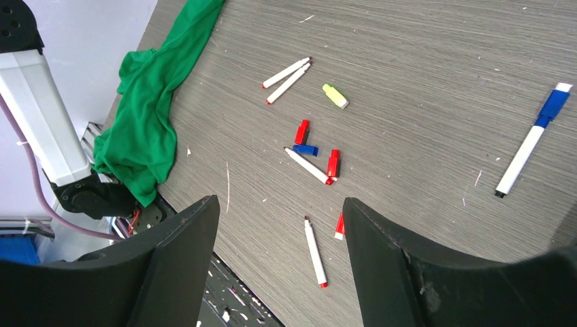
Would moving the gripper 120 millimeters in its pointing direction leave it still before the white pen at pixel (x=299, y=64)? Return a boolean.
=> True
how much to nudge the hand left or right for the blue cap at pixel (x=303, y=149)
=> 28 millimeters to the right.
Give me the side offset to the white pen at pixel (x=299, y=64), measured from the fingertips.
=> 25 millimeters to the right.
